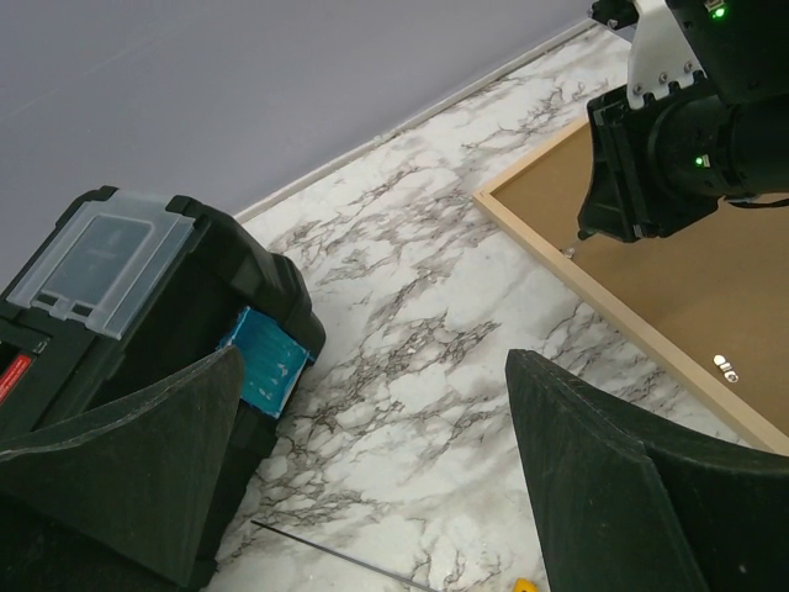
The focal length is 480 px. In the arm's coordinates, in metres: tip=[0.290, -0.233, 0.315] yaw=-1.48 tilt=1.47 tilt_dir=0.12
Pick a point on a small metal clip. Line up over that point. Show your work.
Small metal clip: pixel (721, 363)
Going straight down, the gripper lands at: (489, 524)
Gap right in the image ≈ 0.201 m
Gap up in the image ≈ 0.107 m
Image right, in the arm's axes = (cos(yaw), sin(yaw)) = (cos(-1.48), sin(-1.48)) = (0.091, -0.996)
Image up, in the arm's axes = (-sin(yaw), cos(yaw)) = (0.996, 0.091)
Move = gap right × image right + gap up × image up = 0.201 × (0.091, -0.996) + 0.107 × (0.996, 0.091) = (0.125, -0.190) m
Goal = tip + move = (0.290, -0.233) + (0.125, -0.190) = (0.415, -0.423) m
Distance to move = √(0.125² + (-0.190)²) = 0.227 m
Lined up before moving (within 0.02 m)? 0.227 ≥ 0.02, so no
